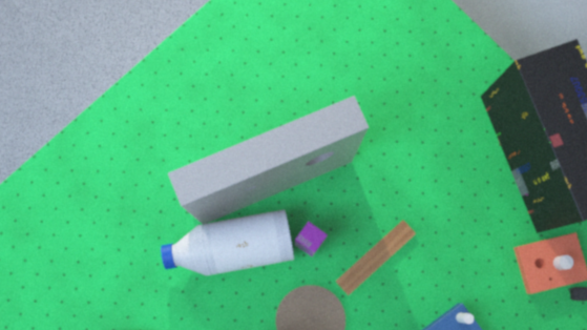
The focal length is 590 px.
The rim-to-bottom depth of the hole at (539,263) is 0.012 m.
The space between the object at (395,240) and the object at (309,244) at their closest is 0.042 m.
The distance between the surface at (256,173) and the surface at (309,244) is 0.115 m.
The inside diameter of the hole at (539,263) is 0.013 m.
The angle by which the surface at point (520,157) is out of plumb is 0 degrees.
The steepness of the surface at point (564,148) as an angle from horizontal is 0 degrees.
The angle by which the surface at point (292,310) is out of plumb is 90 degrees.
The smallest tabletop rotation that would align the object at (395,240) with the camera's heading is 45 degrees.
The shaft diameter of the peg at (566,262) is 0.017 m.
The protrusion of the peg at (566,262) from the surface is 0.016 m.
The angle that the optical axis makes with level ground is 77 degrees.
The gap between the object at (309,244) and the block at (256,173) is 0.056 m.
